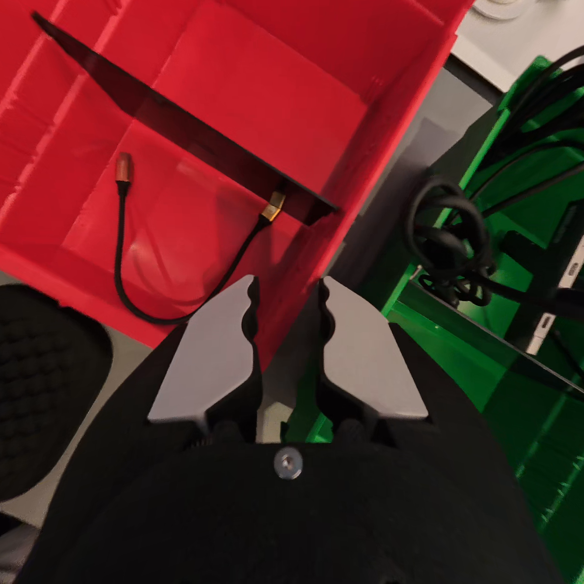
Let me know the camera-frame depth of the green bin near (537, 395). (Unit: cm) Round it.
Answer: 23 cm from the camera.
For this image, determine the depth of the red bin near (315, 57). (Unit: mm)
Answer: The red bin near (315, 57) sits about 221 mm away.
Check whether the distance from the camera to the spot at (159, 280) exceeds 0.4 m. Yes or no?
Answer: no
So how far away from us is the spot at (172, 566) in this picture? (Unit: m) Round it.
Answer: The depth is 0.04 m.
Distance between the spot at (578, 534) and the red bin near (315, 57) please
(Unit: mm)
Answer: My estimate is 421 mm.
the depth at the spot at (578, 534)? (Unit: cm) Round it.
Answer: Approximately 17 cm.
